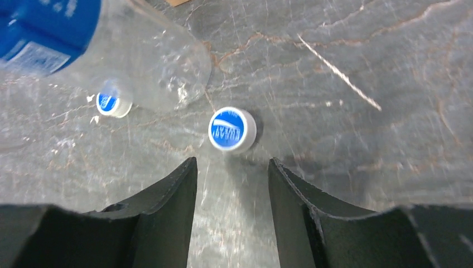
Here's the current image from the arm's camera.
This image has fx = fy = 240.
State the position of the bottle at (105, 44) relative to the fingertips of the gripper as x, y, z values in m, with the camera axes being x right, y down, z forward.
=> [-0.055, -0.056, -0.045]
